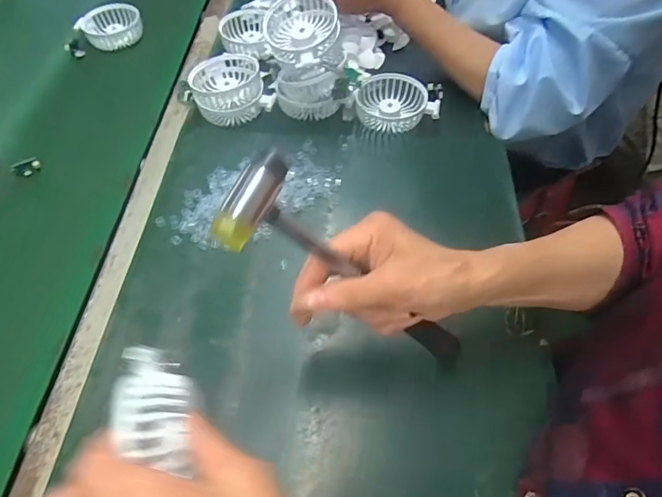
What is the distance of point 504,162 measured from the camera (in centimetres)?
52.8

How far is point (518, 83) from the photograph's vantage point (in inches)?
19.84

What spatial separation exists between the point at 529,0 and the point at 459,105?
0.458 feet

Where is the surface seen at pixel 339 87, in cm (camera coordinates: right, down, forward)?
(1.0, -19.0, 51.1)

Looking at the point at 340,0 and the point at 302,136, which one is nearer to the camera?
the point at 302,136

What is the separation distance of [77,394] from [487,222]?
1.564 ft

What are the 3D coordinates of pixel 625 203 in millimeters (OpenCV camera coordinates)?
(243, -37, 368)

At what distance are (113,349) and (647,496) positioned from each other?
0.404 metres

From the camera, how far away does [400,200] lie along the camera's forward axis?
549mm

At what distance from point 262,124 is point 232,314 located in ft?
0.859

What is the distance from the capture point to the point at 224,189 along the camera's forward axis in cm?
48.7

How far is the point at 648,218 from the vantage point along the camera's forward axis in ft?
1.127

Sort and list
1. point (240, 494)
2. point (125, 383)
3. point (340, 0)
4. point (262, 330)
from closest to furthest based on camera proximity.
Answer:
point (240, 494)
point (125, 383)
point (262, 330)
point (340, 0)

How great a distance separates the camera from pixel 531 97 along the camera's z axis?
0.510 metres

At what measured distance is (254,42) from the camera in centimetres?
62.7

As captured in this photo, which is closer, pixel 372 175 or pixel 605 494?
pixel 605 494

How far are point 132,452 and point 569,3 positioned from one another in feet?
1.873

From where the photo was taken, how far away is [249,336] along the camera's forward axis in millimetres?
420

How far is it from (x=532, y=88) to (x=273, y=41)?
31.1 cm

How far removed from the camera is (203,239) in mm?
455

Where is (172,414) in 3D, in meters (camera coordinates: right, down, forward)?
(-0.091, 0.095, 0.245)

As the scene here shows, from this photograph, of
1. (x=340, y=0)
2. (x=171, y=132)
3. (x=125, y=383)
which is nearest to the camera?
(x=125, y=383)

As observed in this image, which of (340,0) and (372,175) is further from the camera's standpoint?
(340,0)
